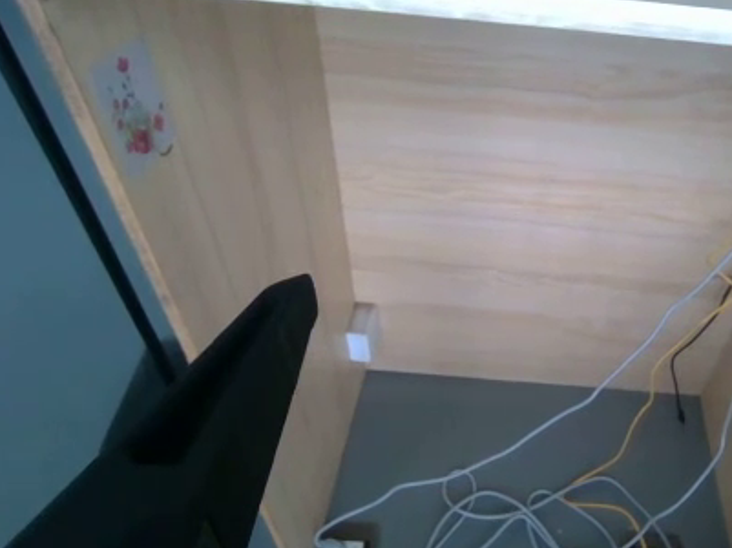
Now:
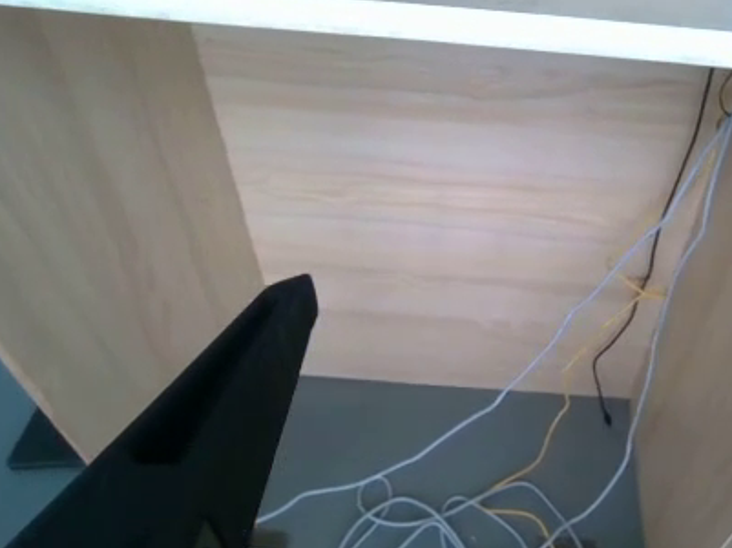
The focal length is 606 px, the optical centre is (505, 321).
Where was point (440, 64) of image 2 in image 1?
[563, 63]
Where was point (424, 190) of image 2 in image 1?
[528, 188]
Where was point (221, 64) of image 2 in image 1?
[345, 62]
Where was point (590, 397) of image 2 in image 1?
[667, 394]
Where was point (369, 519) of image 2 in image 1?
[457, 512]
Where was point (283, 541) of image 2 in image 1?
[375, 533]
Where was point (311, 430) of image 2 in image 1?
[392, 424]
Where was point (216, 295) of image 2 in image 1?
[324, 289]
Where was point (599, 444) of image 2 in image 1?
[676, 440]
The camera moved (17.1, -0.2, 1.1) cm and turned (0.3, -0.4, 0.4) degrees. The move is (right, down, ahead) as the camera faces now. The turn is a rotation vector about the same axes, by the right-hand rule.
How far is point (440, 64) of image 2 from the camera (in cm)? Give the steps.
Match in image 1: (563, 63)
Lens distortion: small
With the camera's turn undone = (563, 63) rotated by (-0.3, 0.4, -0.4) degrees = (565, 66)
Disparity in x = 565 − 440 = 125 px
Pixels from centre = 565 − 505 = 60 px
Depth = (focal length × move right − pixels from centre × move ahead) ÷ disparity = (606 × 17.1 − 60 × 1.1) ÷ 125 = (10362.6 − 66) ÷ 125 = 10296.6 ÷ 125 = 82.4 cm
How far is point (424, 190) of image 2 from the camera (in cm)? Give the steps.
Match in image 1: (528, 188)
Lens distortion: small
With the camera's turn undone = (528, 188) rotated by (-0.3, 0.4, -0.4) degrees = (531, 191)
Disparity in x = 531 − 424 = 107 px
Pixels from centre = 531 − 505 = 26 px
Depth = (focal length × move right − pixels from centre × move ahead) ÷ disparity = (606 × 17.1 − 26 × 1.1) ÷ 107 = (10362.6 − 28.6) ÷ 107 = 10334 ÷ 107 = 96.6 cm
